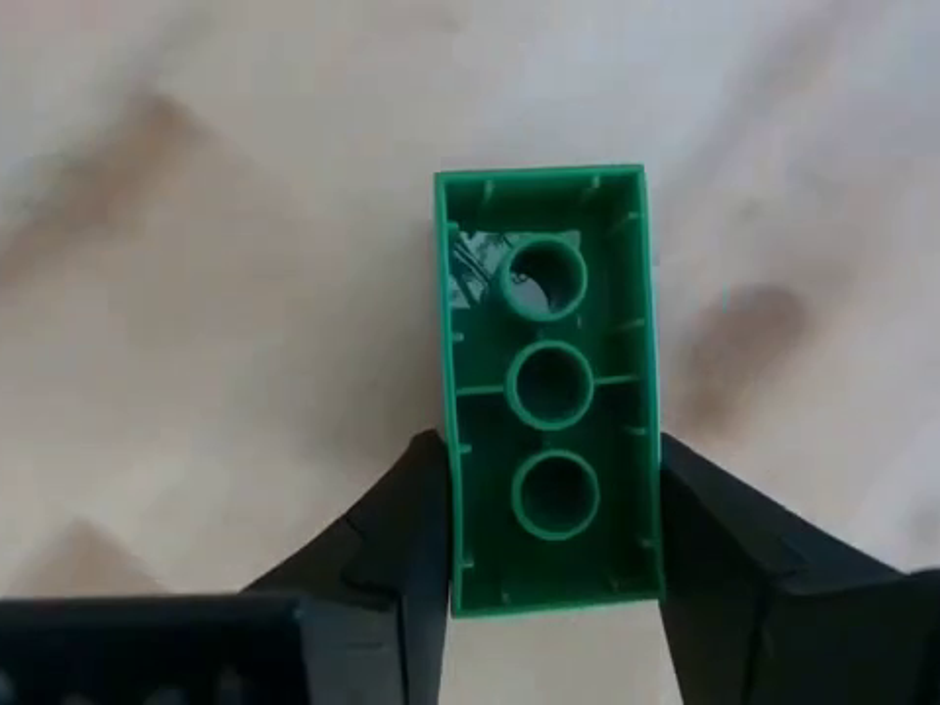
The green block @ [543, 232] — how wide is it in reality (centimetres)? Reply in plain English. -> I'd put it at 3.0 centimetres.
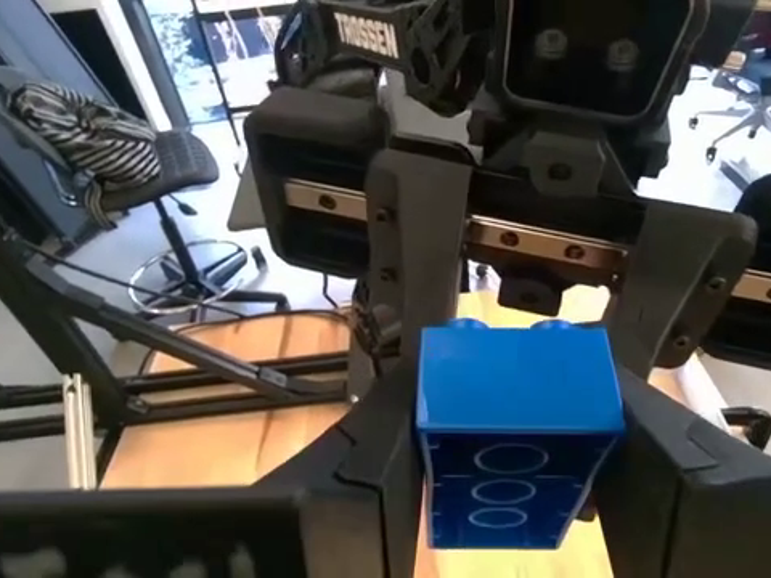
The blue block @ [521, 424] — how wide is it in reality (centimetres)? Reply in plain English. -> I'd put it at 3.0 centimetres.
